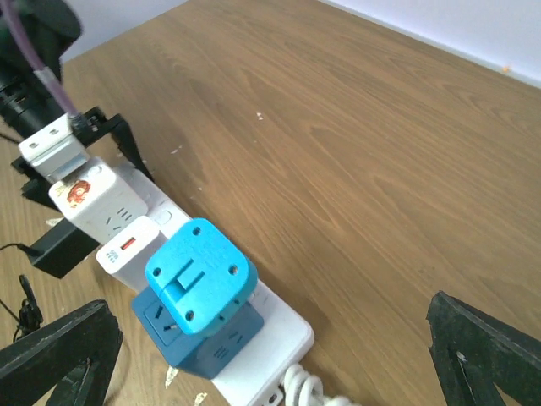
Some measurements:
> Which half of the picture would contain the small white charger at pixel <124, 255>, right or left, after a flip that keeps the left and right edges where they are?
left
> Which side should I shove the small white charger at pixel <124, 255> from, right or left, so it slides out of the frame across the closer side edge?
right
